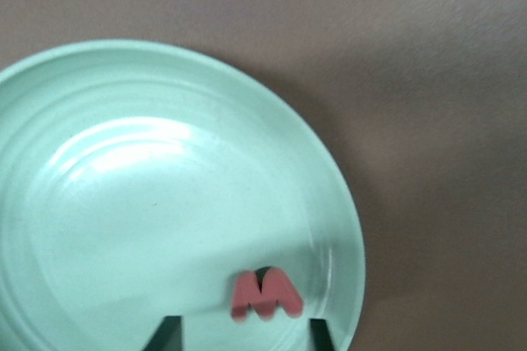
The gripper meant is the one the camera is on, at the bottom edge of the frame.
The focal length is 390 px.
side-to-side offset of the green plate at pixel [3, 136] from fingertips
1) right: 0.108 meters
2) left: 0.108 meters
2)
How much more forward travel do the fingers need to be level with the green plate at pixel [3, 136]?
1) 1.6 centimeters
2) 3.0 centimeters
1)
